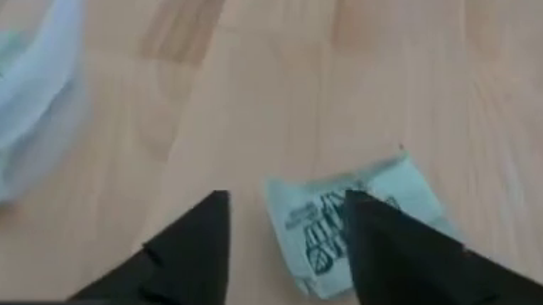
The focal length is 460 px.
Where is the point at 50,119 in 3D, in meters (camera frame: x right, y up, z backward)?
(-0.077, 0.011, -0.155)

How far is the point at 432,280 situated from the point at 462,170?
0.087m

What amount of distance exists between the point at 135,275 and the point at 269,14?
13.8cm

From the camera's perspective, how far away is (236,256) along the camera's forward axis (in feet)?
0.441

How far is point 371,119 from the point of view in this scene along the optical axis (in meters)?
0.157

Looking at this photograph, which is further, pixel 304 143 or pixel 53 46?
pixel 304 143

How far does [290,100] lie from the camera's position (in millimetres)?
161

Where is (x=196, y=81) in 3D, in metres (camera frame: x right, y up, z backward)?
(-0.027, 0.026, -0.165)

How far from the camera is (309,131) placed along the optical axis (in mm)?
155

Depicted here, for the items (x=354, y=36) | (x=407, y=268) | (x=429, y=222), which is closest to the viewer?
(x=407, y=268)

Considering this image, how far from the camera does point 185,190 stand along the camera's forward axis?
0.474ft

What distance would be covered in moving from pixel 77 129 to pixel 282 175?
0.239ft

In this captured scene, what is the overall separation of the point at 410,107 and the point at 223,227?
0.094m

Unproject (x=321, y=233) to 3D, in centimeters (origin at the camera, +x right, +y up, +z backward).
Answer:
(1.4, -2.3, -13.2)

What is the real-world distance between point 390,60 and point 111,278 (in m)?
0.134

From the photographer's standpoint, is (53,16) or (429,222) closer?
(53,16)

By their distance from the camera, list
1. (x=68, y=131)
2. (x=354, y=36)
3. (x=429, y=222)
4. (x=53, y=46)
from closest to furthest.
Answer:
(x=53, y=46), (x=429, y=222), (x=68, y=131), (x=354, y=36)

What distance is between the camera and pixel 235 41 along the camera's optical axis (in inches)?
6.88

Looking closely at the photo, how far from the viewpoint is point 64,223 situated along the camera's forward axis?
0.139m

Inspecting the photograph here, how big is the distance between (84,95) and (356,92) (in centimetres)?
9.7

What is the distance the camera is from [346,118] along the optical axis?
0.157m

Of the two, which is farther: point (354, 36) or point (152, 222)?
point (354, 36)

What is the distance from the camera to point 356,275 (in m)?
0.100
